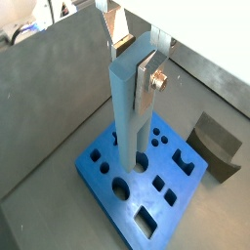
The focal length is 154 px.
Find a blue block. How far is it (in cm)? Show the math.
Position in the image: (148, 191)
Opposite edges: (107, 216), (183, 141)
Size in pixels = √((183 − 107)² + (216 − 141)²) = 107 px
Real size ≈ 23.0 cm
Depth = focal length × real size ÷ size in pixels = 154 × 23.0 ÷ 107 = 33.1 cm
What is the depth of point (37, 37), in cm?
37.2
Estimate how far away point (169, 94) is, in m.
0.532
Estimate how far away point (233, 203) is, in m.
0.378
